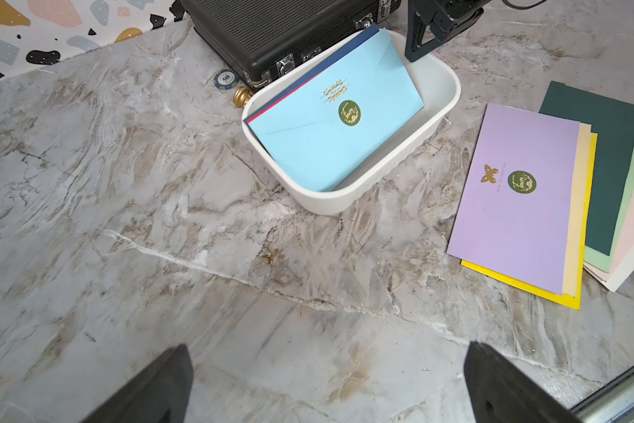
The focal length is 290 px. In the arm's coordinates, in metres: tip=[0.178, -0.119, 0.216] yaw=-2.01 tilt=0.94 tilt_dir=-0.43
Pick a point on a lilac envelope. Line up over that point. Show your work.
Lilac envelope: at (517, 205)
Going straight down, the gripper lands at: (332, 355)
Error right in the image ≈ 0.219 m
Error up in the image ≈ 0.145 m
Image right, in the arm's axes = (cos(yaw), sin(yaw)) = (cos(-2.01), sin(-2.01)) = (-0.425, -0.905)
Image up, in the arm's axes = (-sin(yaw), cos(yaw)) = (0.905, -0.425)
Move = error right * image right + error up * image up = 0.219 * (-0.425, -0.905) + 0.145 * (0.905, -0.425) = (0.038, -0.260) m
Target = tip + move = (0.178, -0.119) + (0.038, -0.260) = (0.216, -0.379) m
Length of the move = sqrt(0.038^2 + (-0.260)^2) = 0.263 m
Lined up before the move (within 0.02 m)? 0.263 >= 0.02, so no
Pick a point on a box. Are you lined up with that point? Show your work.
Box: at (332, 202)
Going straight down, the gripper lands at: (332, 355)
Error right in the image ≈ 0.002 m
Error up in the image ≈ 0.136 m
Image right, in the arm's axes = (cos(yaw), sin(yaw)) = (cos(-2.01), sin(-2.01)) = (-0.425, -0.905)
Image up, in the arm's axes = (-sin(yaw), cos(yaw)) = (0.905, -0.425)
Move = error right * image right + error up * image up = 0.002 * (-0.425, -0.905) + 0.136 * (0.905, -0.425) = (0.122, -0.060) m
Target = tip + move = (0.178, -0.119) + (0.122, -0.060) = (0.300, -0.179) m
Length of the move = sqrt(0.122^2 + (-0.060)^2) = 0.136 m
Lined up (within 0.02 m)? 0.136 >= 0.02, so no
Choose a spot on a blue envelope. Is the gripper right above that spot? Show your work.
Blue envelope: at (336, 131)
Going straight down, the gripper lands at: (332, 355)
Error right in the image ≈ 0.007 m
Error up in the image ≈ 0.215 m
Image right, in the arm's axes = (cos(yaw), sin(yaw)) = (cos(-2.01), sin(-2.01)) = (-0.425, -0.905)
Image up, in the arm's axes = (-sin(yaw), cos(yaw)) = (0.905, -0.425)
Move = error right * image right + error up * image up = 0.007 * (-0.425, -0.905) + 0.215 * (0.905, -0.425) = (0.192, -0.098) m
Target = tip + move = (0.178, -0.119) + (0.192, -0.098) = (0.370, -0.217) m
Length of the move = sqrt(0.192^2 + (-0.098)^2) = 0.216 m
Lined up (within 0.02 m)? 0.216 >= 0.02, so no
